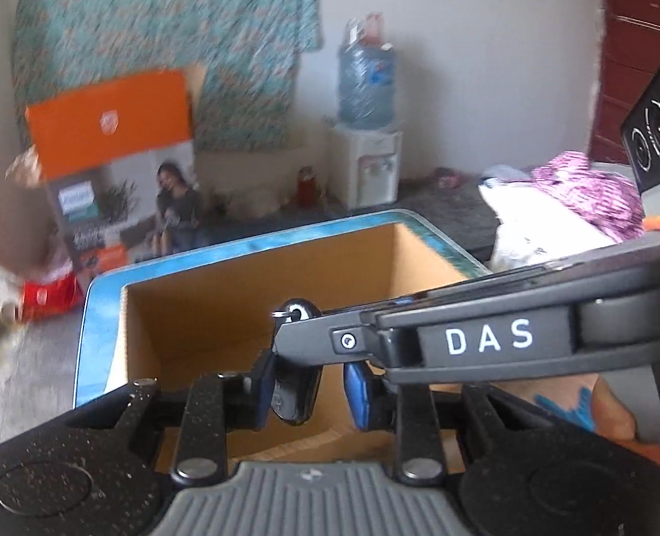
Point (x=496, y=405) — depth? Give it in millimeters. Somewhere near 86mm.
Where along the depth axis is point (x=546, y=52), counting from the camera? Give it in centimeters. It's 194.0cm away.
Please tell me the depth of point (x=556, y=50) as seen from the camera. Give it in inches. Looks like 77.1in.
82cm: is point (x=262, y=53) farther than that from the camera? Yep.
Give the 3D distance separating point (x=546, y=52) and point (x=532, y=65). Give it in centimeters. Somewhere around 17.7cm.
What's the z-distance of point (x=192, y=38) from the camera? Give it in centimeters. Close to 133.9cm.
